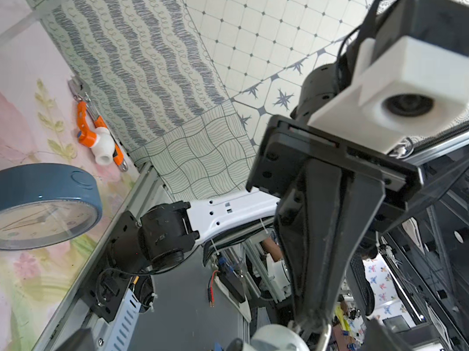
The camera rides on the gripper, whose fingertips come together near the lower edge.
<question>distance gripper fingertips→the blue clock, in cm? Leave out the unit.</question>
<answer>26.6</answer>
